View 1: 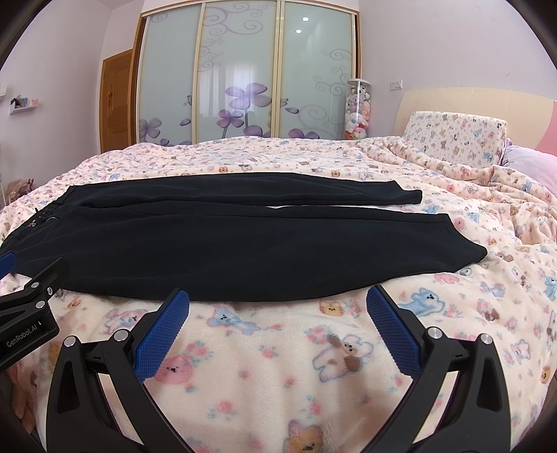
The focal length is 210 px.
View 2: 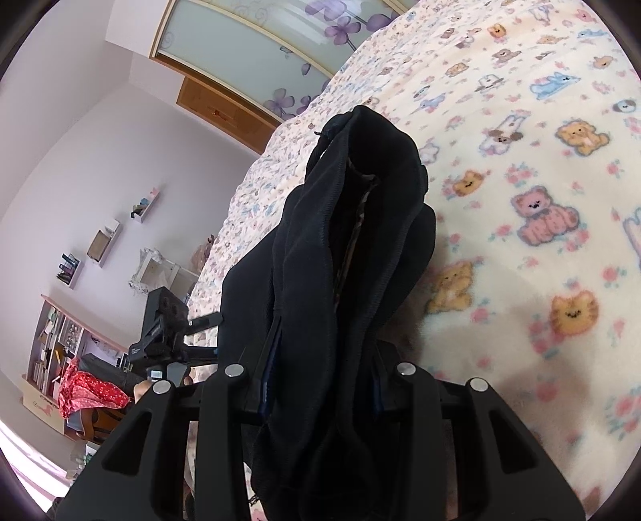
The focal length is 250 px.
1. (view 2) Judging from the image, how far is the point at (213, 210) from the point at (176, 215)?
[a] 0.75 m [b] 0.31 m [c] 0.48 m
c
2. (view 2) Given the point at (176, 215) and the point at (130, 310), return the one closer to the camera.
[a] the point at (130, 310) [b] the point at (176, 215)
a
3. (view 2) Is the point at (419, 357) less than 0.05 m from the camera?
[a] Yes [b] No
b
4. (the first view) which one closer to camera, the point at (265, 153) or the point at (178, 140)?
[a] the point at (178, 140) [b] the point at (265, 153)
b
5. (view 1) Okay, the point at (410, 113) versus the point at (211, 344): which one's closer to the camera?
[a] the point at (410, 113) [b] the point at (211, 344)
b
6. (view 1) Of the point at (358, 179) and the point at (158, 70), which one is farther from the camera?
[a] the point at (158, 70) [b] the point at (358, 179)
a
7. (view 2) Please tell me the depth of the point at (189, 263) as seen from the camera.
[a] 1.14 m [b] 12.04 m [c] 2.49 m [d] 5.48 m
c
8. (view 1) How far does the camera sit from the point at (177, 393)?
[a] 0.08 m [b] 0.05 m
a
